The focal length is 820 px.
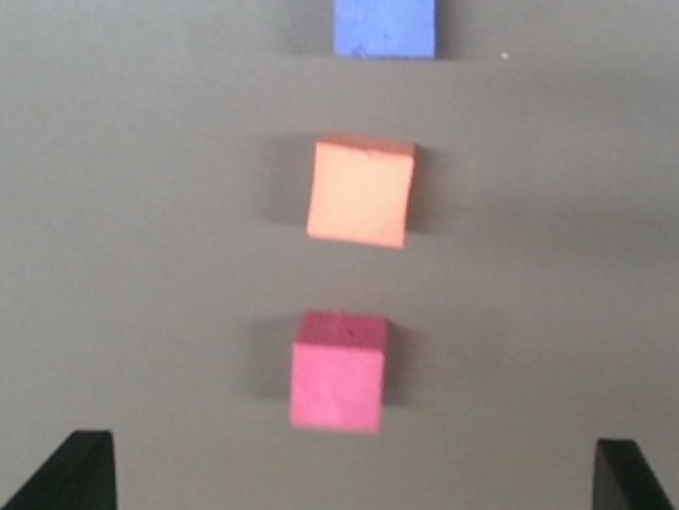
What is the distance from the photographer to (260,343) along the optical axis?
616 millimetres

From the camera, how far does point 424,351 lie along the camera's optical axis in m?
0.607

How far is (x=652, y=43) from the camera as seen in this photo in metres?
0.528

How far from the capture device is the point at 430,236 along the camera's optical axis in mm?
582

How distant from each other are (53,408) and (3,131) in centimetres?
21.2

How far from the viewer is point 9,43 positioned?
56.6 cm

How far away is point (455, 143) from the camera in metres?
0.561

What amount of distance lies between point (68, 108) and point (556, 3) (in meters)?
0.345

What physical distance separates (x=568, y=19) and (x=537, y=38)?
25 millimetres

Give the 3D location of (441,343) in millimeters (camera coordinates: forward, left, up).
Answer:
(605, -76, -64)

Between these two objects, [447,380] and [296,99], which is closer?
[296,99]

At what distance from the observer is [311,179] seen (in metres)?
0.577

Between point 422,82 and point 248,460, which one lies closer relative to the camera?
point 422,82

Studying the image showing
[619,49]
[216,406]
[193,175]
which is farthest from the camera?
[216,406]

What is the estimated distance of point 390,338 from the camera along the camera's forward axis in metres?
0.607

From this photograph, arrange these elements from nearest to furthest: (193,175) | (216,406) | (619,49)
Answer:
(619,49) < (193,175) < (216,406)

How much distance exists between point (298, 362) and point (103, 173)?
19.3 cm

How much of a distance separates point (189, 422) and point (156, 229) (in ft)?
0.498

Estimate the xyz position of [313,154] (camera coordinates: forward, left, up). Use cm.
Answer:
(57.0, 1.8, 7.1)

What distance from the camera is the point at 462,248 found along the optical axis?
1.911ft

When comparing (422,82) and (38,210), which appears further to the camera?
(38,210)

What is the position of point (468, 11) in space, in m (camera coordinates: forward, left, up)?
(0.533, -0.087, 0.165)
